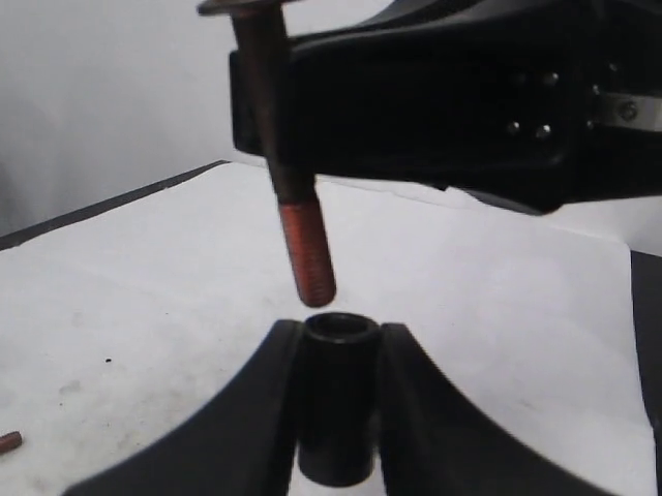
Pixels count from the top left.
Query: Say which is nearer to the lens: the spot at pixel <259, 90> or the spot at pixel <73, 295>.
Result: the spot at pixel <259, 90>
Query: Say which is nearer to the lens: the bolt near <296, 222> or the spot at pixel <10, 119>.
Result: the bolt near <296, 222>
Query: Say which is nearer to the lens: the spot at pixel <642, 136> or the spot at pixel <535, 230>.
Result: the spot at pixel <642, 136>
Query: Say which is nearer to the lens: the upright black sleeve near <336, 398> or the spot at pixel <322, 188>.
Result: the upright black sleeve near <336, 398>
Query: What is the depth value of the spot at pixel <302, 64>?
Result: ~9.0 cm
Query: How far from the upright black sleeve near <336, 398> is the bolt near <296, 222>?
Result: ~3.7 cm
